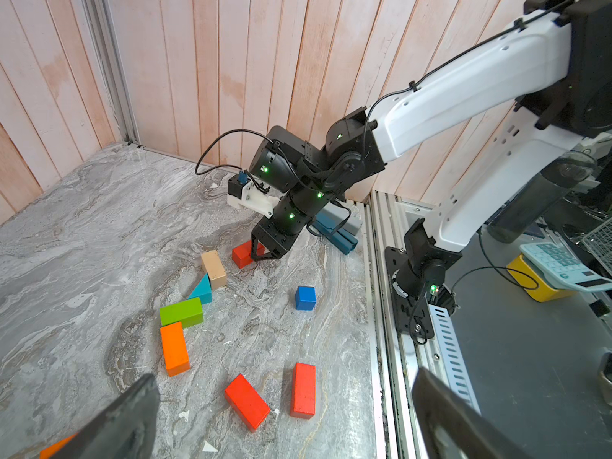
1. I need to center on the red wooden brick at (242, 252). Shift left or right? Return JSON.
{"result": "left"}
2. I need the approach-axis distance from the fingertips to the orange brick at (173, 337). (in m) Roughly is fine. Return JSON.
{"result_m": 0.20}
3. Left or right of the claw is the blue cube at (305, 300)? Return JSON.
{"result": "right"}
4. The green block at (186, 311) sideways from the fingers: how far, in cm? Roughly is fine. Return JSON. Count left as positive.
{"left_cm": 15}
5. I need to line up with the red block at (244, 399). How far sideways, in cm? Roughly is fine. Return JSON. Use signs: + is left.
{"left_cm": 5}
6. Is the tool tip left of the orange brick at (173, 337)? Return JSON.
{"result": false}
